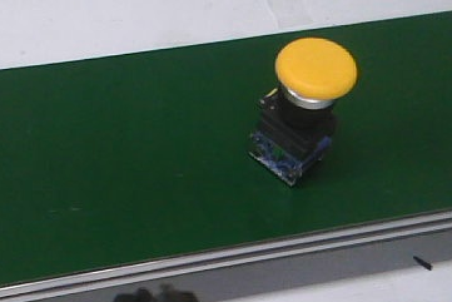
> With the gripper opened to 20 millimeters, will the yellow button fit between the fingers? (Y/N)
N
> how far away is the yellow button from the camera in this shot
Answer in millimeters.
292
